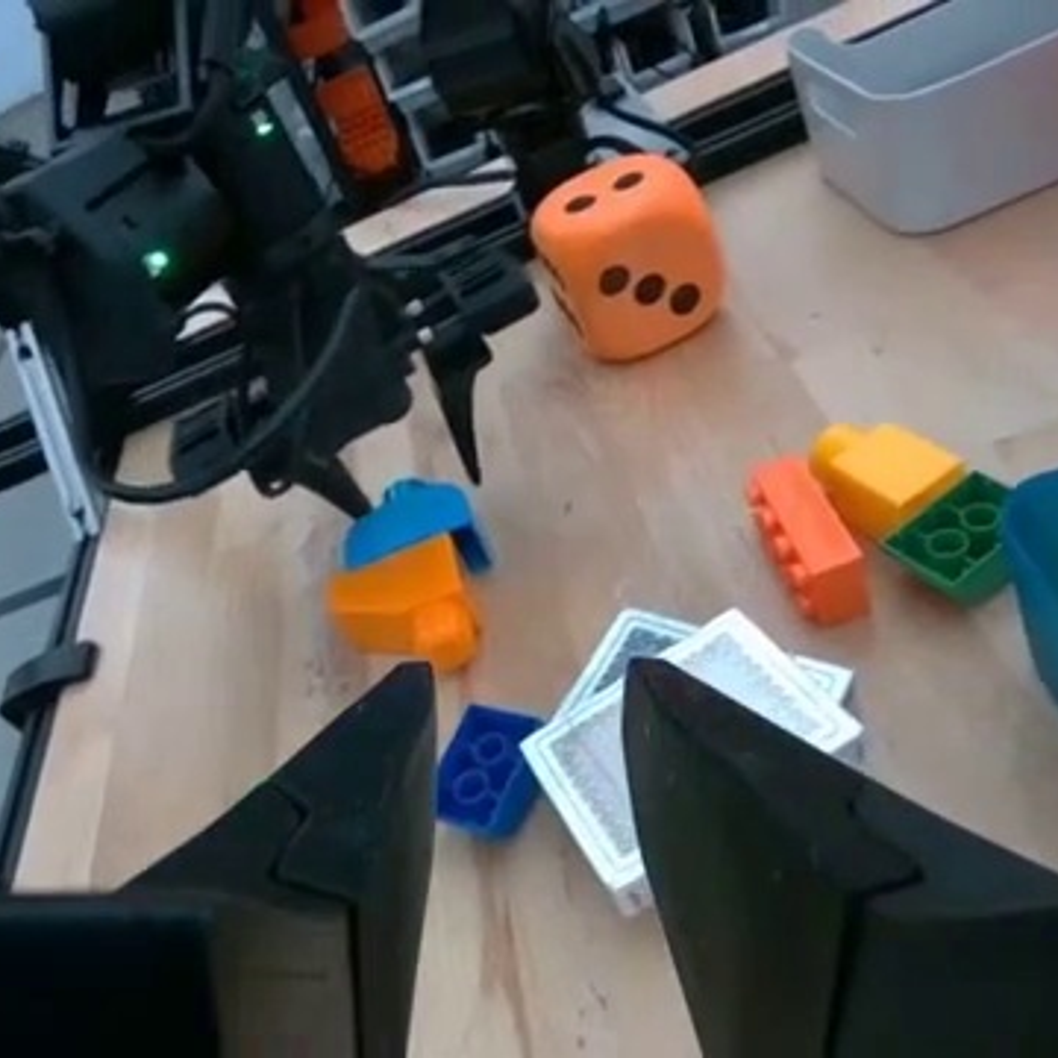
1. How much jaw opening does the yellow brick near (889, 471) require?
3.9 cm
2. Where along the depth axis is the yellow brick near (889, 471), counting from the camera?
35.5 cm
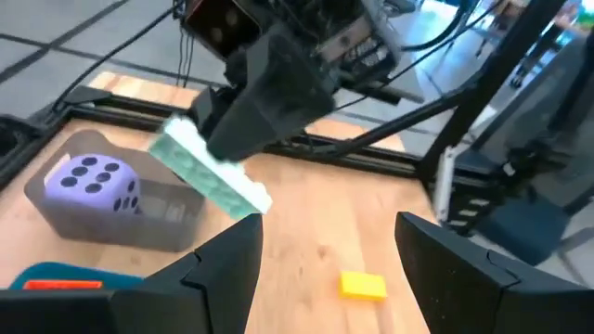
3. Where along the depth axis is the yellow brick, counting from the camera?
42.9 cm
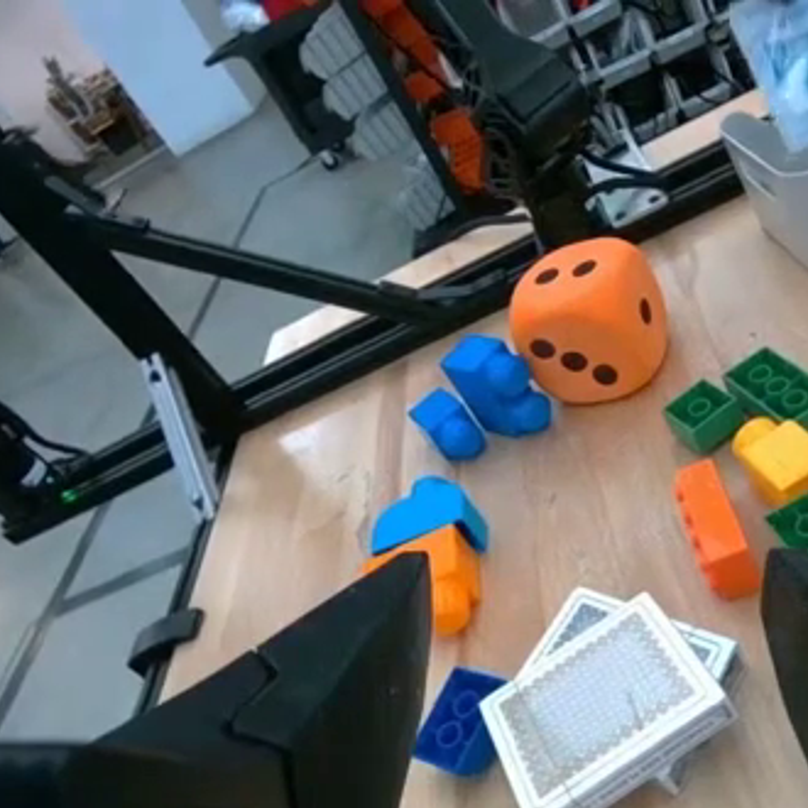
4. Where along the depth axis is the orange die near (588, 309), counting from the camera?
48.2 cm
